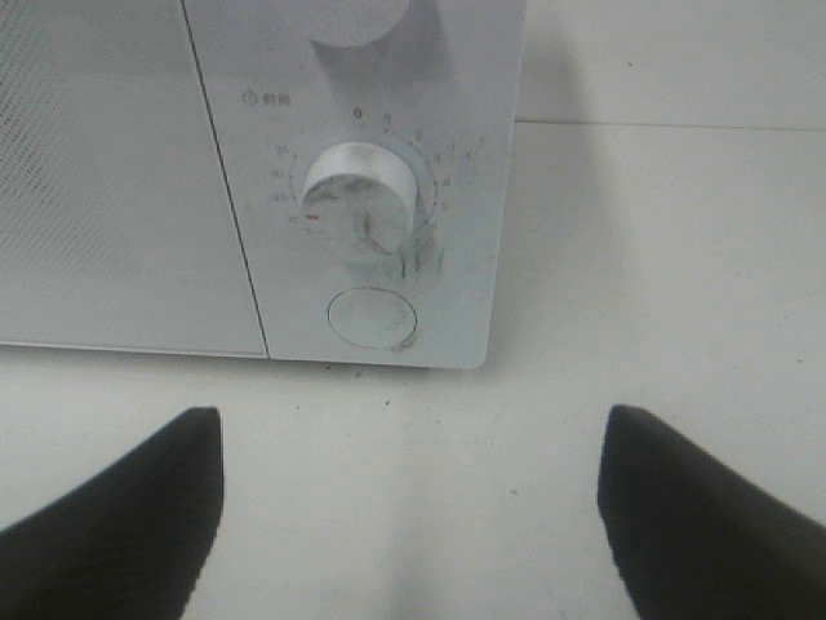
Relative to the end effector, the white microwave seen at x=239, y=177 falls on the left.
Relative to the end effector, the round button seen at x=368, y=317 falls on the left.
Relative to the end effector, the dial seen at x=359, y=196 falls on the left.
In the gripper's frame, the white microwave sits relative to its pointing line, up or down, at 3 cm up.
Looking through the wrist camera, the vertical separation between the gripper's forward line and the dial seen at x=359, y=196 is 3 cm up.
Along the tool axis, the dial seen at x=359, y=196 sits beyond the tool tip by 9 cm.
